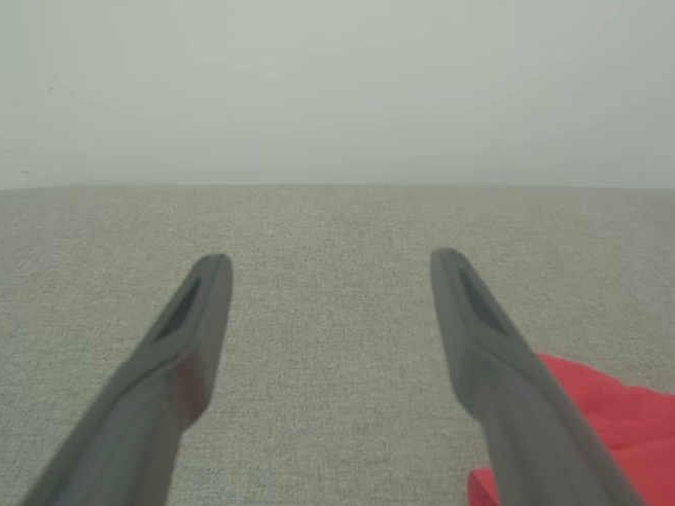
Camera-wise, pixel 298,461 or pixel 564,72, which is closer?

pixel 298,461

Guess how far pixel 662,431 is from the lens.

roughly 0.231 metres

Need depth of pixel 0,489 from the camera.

roughly 0.227 metres

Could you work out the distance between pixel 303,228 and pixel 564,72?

roughly 0.433 metres

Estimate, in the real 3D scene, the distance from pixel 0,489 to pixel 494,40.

roughly 0.623 metres

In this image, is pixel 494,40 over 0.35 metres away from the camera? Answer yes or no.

yes

